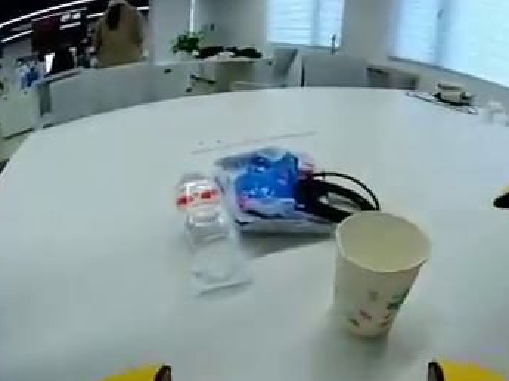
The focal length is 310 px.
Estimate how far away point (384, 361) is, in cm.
21.8
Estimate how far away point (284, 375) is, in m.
0.204
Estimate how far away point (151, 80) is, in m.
1.001
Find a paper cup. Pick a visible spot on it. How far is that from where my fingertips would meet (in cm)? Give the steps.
Where the fingertips would meet: at (292, 350), depth ≈ 12.4 cm
Paper cup: at (384, 248), depth ≈ 24.0 cm
Ahead = object depth - fingertip depth = 24.0 - 12.4 = 11.6 cm
Right of the fingertips ≈ 7.0 cm
Down from the fingertips ≈ -3.6 cm
Distance = √(ahead² + right² + down²) = √(11.6² + 7.0² + (-3.6)²) = 14.0 cm
